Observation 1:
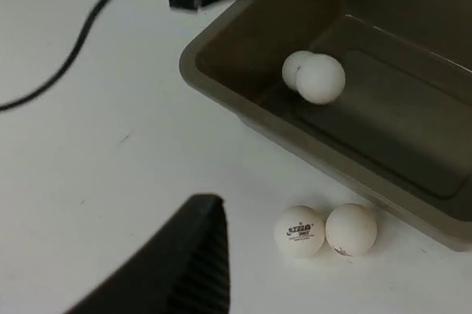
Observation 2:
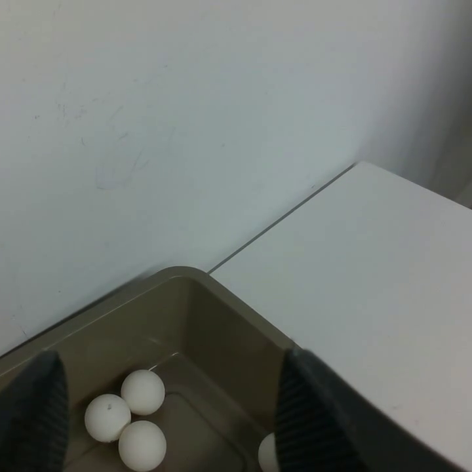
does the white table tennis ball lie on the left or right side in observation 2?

Left.

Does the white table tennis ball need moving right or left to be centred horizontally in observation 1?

Left.

